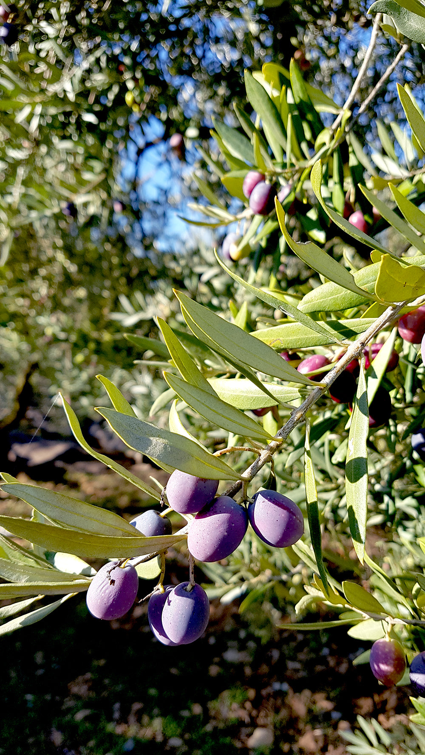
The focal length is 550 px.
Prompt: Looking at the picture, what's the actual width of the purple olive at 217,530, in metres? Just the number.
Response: 0.016

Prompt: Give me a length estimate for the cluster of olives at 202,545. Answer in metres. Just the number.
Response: 0.071

